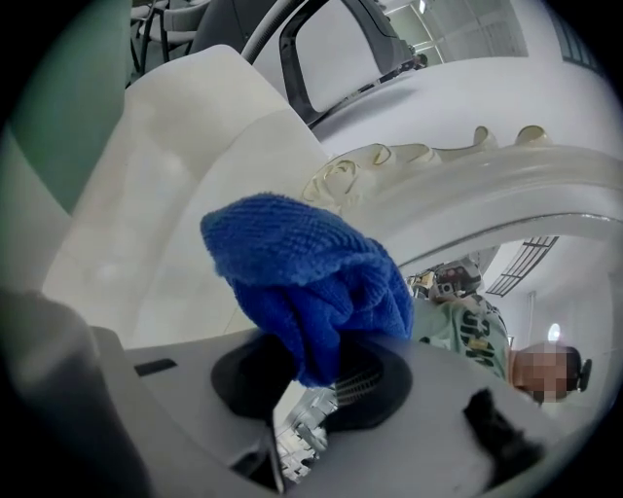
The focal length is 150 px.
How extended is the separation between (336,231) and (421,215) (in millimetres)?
62

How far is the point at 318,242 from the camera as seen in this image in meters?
0.066

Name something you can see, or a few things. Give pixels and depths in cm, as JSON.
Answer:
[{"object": "cloth", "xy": [311, 277], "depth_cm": 6.6}]

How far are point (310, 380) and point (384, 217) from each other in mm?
128

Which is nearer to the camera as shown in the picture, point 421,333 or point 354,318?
point 354,318

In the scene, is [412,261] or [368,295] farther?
[412,261]

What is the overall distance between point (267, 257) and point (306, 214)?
27 mm

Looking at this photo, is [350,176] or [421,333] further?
[421,333]

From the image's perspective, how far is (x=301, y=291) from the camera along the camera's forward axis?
0.239ft

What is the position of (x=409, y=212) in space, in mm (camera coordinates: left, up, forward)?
(-63, 24, 87)

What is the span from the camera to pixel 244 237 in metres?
0.067

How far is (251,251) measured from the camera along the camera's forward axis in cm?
6.7

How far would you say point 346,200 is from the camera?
15.8 cm

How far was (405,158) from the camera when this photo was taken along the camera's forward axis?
132 mm

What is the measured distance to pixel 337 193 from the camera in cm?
16.5

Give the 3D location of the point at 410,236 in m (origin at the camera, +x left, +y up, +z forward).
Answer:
(-0.064, 0.008, 0.088)

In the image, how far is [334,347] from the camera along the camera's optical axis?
0.248ft

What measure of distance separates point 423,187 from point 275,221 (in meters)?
0.106
